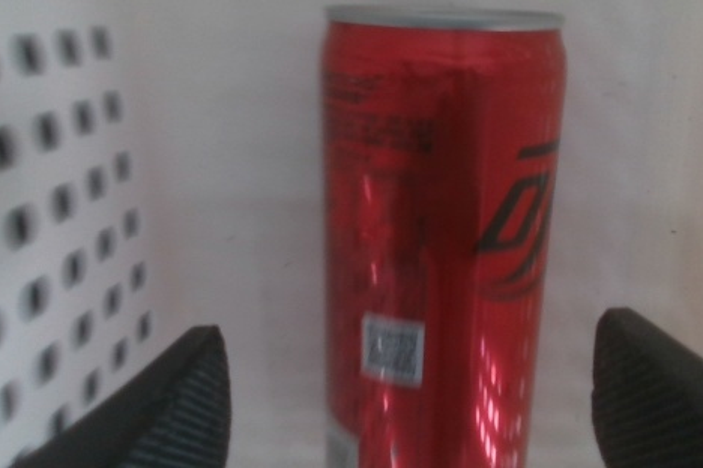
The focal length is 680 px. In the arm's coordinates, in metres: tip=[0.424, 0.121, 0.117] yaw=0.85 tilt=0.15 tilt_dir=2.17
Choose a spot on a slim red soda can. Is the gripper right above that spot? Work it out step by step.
Slim red soda can: pixel (439, 228)
Where the gripper would land: (405, 293)
Offset right in the picture ≈ 0.008 m
Offset up in the picture ≈ 0.015 m
Picture right, in the arm's axes = (cos(yaw), sin(yaw)) = (cos(0.85), sin(0.85)) = (0.660, 0.751)
Picture up, in the arm's axes = (-sin(yaw), cos(yaw)) = (-0.751, 0.660)
Move = offset right × picture right + offset up × picture up = 0.008 × (0.660, 0.751) + 0.015 × (-0.751, 0.660) = (-0.006, 0.016) m
New position = tip + move = (0.424, 0.121) + (-0.006, 0.016) = (0.418, 0.137) m
Length of the move = √((-0.006)² + 0.016²) = 0.017 m
Lined up (within 0.02 m)? 0.017 < 0.02, so yes
